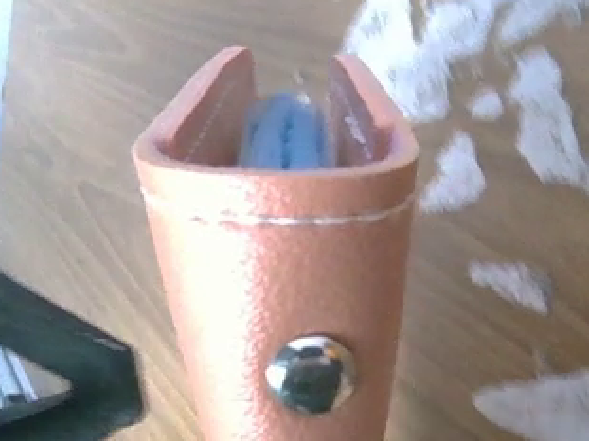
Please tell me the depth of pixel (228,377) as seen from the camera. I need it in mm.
~59 mm

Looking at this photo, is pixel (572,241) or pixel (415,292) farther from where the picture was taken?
pixel (415,292)

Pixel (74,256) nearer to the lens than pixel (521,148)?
nope

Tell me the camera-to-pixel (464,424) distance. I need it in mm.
~143 mm

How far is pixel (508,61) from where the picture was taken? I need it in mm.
~144 mm

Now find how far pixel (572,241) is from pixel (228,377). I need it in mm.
~87 mm

